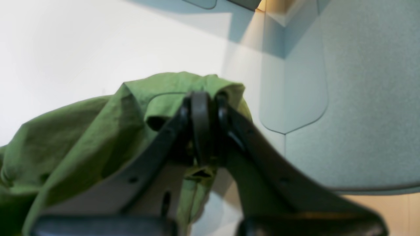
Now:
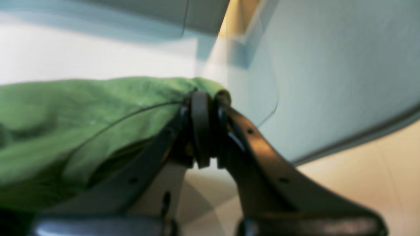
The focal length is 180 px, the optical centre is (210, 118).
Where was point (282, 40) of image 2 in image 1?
[344, 31]
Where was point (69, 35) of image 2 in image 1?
out of view
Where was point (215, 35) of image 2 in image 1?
[252, 10]
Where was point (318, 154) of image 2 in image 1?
[378, 187]
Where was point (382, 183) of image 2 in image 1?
[409, 204]
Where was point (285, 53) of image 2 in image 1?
[347, 48]
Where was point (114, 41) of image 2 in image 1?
[136, 5]
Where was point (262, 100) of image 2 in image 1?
[301, 99]
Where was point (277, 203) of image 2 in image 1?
on the gripper
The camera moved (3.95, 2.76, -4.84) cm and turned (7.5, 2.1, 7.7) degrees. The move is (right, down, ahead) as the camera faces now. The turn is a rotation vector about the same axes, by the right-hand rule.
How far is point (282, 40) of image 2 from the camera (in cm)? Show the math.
Same point in image 1: (344, 31)
Lens distortion: small
Corrected for the turn = (344, 31) rotated by (-7.5, -2.1, -7.7) degrees = (317, 45)
Disparity in x = 317 - 282 = 35 px
Pixels from centre = 317 - 210 = 107 px
Depth = (focal length × move right - pixels from centre × move ahead) / disparity = (180 × 3.95 - 107 × (-4.84)) / 35 = (711 - (-517.88)) / 35 = 1228.88 / 35 = 35.1 cm
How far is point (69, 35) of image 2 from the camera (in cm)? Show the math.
Same point in image 1: out of view, so can't triangulate
Estimated depth ≈ 38.3 cm
